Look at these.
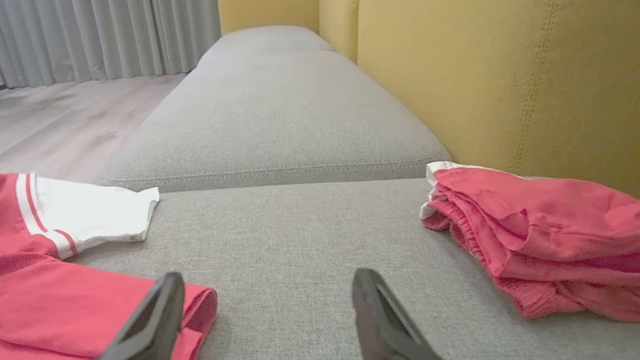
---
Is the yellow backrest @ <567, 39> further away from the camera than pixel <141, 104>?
no
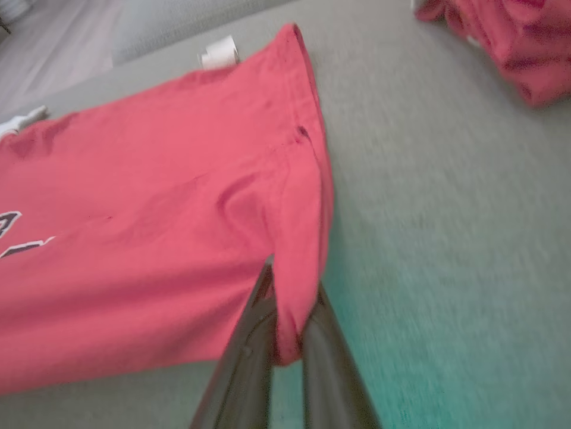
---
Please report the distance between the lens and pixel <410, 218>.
14 cm
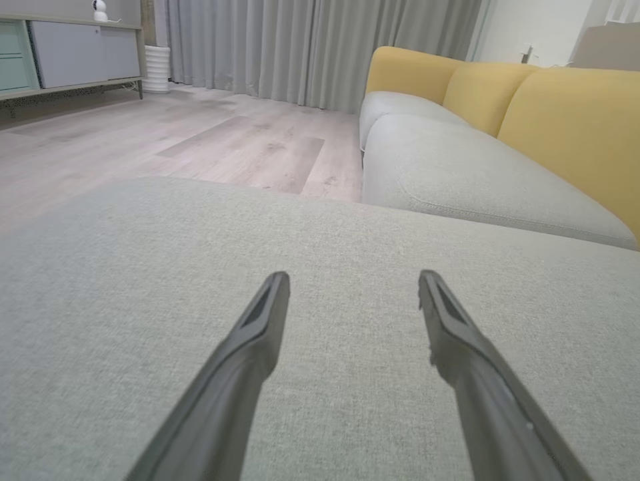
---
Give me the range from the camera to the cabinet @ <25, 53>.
170 cm
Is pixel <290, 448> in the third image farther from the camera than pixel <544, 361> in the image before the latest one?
yes
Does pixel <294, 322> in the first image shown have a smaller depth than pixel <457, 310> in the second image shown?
no
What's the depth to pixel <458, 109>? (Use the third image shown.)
213 cm
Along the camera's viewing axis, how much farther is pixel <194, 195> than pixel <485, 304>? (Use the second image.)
5 cm
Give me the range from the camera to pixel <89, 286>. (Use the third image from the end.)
22 cm
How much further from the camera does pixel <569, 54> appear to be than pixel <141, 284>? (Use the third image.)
126 cm
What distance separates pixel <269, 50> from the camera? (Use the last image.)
346 cm
